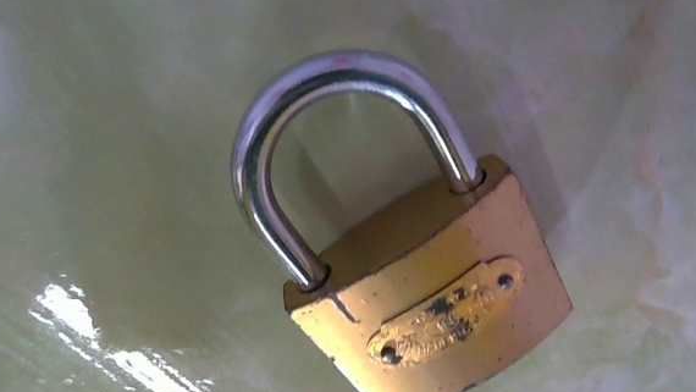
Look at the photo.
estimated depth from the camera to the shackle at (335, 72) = 0.070 m.
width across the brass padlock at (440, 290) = 0.043 m.
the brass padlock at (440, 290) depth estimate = 0.086 m.
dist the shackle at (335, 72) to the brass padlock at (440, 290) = 0.041 m.
